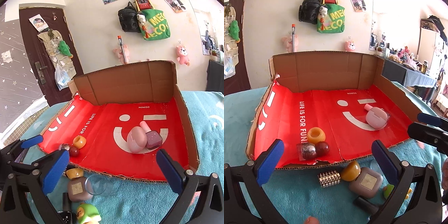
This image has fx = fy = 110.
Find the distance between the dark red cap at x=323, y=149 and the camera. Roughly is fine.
Roughly 0.17 m from the viewpoint.
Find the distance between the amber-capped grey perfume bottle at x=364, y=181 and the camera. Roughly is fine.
Roughly 0.14 m from the viewpoint.
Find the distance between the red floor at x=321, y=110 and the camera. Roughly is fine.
Roughly 0.27 m from the viewpoint.
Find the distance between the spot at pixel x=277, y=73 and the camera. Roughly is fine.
Roughly 0.27 m from the viewpoint.
